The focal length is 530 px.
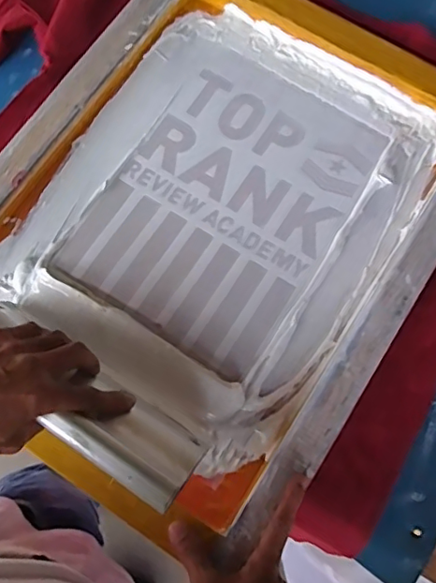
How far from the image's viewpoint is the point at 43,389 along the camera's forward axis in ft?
1.248

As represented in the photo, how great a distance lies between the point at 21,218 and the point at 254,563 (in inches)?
17.07

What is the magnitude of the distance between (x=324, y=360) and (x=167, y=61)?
40.9cm

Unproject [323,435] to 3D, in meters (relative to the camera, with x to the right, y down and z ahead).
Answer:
(0.098, 0.139, 0.521)

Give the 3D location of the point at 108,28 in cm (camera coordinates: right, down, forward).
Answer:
(-13.5, -31.4, 64.3)

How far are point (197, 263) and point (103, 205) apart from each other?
5.04 inches

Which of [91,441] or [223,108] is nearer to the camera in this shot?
[91,441]

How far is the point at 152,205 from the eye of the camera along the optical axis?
60.9 cm

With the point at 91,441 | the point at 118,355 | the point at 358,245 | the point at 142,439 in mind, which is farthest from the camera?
the point at 358,245

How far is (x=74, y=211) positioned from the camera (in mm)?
596

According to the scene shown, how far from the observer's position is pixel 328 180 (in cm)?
64.3

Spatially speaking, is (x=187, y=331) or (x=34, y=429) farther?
(x=187, y=331)

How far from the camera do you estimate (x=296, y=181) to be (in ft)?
2.103

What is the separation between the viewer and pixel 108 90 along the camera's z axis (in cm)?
63.7

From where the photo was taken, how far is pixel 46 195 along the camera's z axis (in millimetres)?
600

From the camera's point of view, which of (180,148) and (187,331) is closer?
(187,331)

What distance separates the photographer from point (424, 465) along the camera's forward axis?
552mm

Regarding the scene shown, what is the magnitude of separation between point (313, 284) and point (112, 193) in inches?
9.75

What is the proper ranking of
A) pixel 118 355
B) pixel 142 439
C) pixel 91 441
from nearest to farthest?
pixel 91 441 → pixel 142 439 → pixel 118 355

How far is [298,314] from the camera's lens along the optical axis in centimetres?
58.5

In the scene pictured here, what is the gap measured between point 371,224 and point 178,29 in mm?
346

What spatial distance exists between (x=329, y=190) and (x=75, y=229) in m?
0.296

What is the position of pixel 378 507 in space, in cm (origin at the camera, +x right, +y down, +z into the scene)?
(15.4, 21.2, 53.5)
